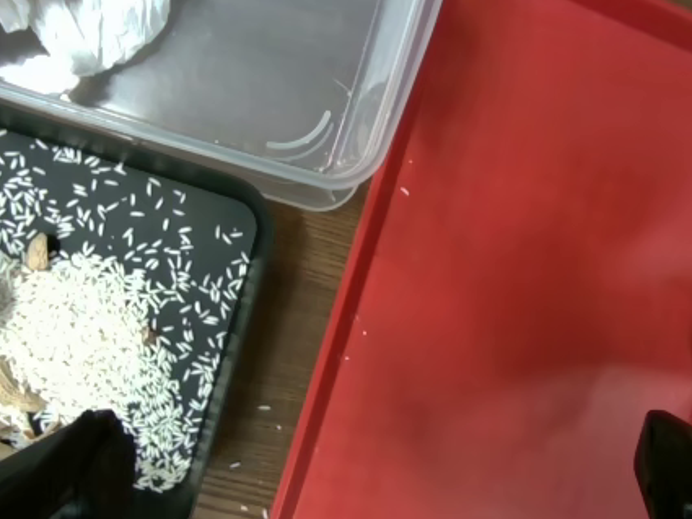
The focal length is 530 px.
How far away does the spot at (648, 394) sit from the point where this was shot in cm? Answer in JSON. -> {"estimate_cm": 32.1}
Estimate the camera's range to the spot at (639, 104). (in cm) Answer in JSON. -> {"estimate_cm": 30.6}
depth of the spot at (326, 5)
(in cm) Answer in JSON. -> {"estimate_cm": 28.3}
